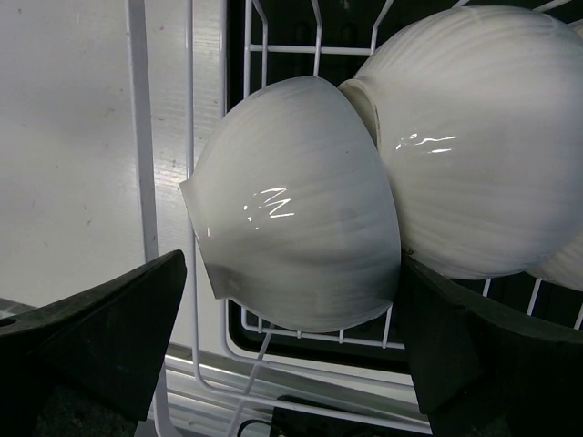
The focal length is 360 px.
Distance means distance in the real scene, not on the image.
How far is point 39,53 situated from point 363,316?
333mm

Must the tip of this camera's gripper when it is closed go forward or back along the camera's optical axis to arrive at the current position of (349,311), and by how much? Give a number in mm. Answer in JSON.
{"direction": "back", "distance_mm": 19}

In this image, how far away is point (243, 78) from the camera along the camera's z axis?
0.736 feet

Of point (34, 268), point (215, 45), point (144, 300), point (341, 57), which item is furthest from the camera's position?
point (34, 268)

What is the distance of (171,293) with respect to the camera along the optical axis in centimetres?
13.6

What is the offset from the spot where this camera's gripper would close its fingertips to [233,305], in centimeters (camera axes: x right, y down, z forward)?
(-4.5, 5.0, 12.6)

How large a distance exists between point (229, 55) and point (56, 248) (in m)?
0.26

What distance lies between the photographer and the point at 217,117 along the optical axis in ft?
0.92

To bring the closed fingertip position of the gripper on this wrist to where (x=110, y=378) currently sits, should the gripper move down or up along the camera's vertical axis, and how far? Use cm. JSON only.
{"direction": "down", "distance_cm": 2.4}

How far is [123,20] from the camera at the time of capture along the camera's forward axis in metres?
0.27

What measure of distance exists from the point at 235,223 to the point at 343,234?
3.7 cm

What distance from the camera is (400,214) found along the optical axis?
0.415ft

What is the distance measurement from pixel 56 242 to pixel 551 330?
1.295 ft

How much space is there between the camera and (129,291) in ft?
0.34

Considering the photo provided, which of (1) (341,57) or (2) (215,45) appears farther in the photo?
(2) (215,45)

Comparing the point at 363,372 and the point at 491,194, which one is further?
the point at 363,372

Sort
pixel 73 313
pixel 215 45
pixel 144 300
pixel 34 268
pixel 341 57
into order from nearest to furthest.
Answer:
pixel 73 313
pixel 144 300
pixel 341 57
pixel 215 45
pixel 34 268

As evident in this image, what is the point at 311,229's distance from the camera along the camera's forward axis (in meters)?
0.12

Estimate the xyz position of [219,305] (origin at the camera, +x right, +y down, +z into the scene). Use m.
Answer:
(-0.073, 0.082, 0.330)

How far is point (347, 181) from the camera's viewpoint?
0.386ft

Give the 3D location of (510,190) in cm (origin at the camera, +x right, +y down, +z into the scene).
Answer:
(6.9, -0.8, 11.5)

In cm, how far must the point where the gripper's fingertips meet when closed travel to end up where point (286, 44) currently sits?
15.5

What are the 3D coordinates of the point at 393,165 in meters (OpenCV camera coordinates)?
(0.032, -0.017, 0.121)

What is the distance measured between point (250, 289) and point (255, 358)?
0.613ft

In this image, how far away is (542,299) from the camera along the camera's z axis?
8.94 inches

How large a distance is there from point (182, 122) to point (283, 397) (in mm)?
269
